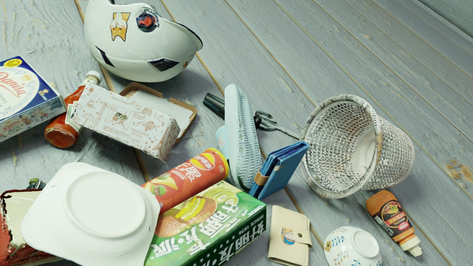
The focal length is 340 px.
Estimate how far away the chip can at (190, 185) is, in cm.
62.9
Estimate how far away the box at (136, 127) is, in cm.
70.9
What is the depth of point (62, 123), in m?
0.673
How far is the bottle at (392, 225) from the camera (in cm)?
74.3
